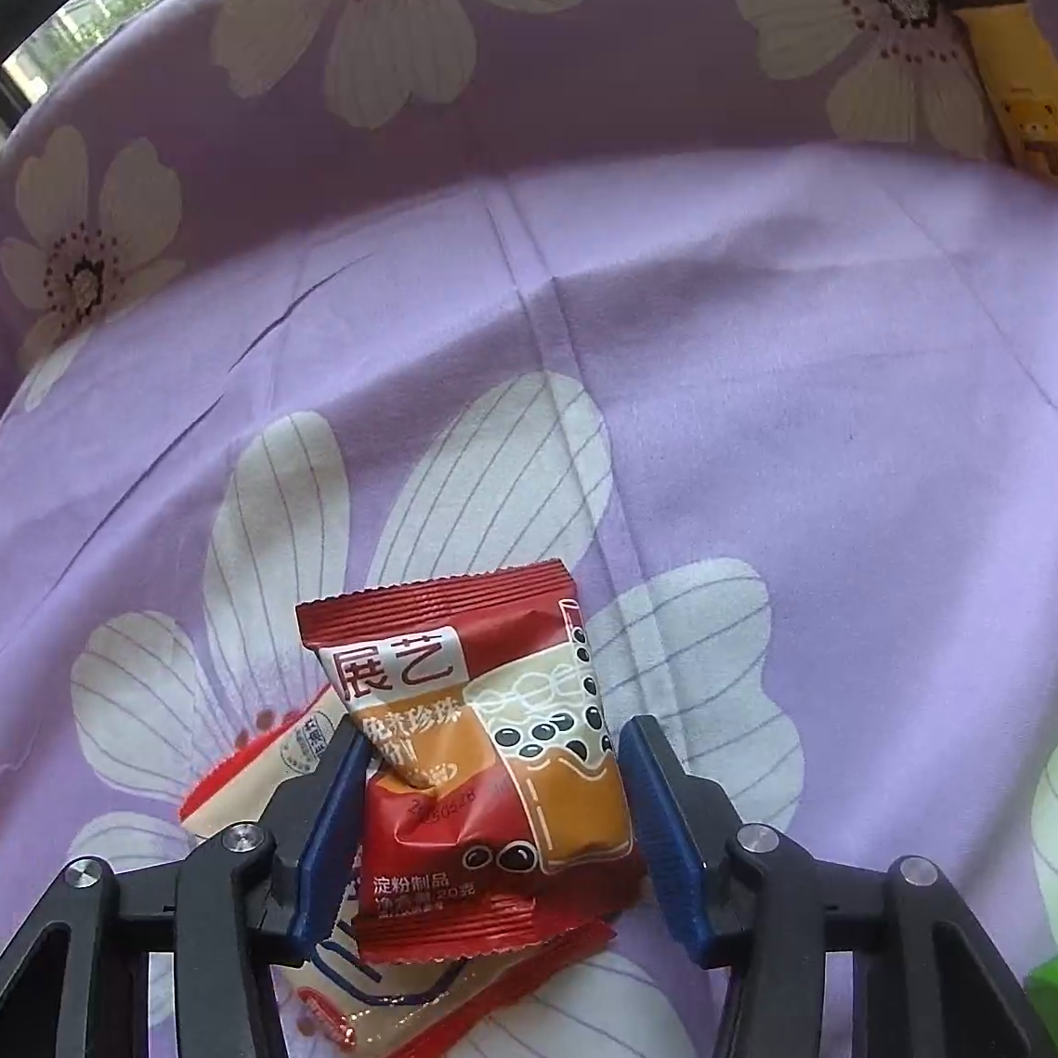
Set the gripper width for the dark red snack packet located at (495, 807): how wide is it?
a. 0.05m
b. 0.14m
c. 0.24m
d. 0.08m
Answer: a.
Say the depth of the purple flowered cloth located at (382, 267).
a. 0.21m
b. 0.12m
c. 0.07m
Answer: a.
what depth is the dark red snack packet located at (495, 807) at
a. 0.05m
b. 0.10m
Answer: b.
